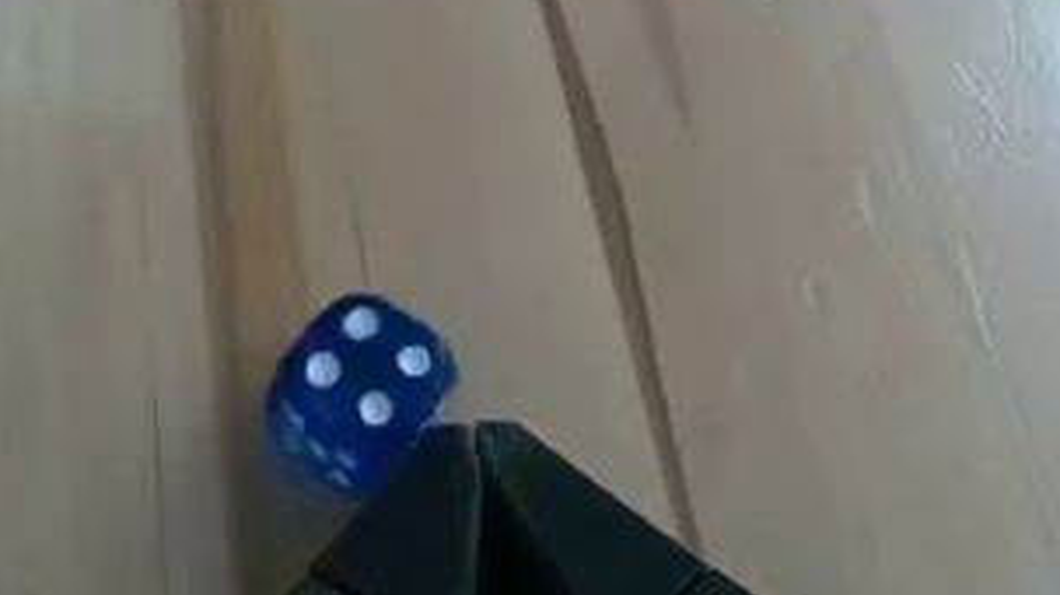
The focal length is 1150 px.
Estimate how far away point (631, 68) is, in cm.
13.7
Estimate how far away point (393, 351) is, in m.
0.103
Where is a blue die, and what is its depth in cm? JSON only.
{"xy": [369, 372], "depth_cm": 10.2}
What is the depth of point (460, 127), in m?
0.131
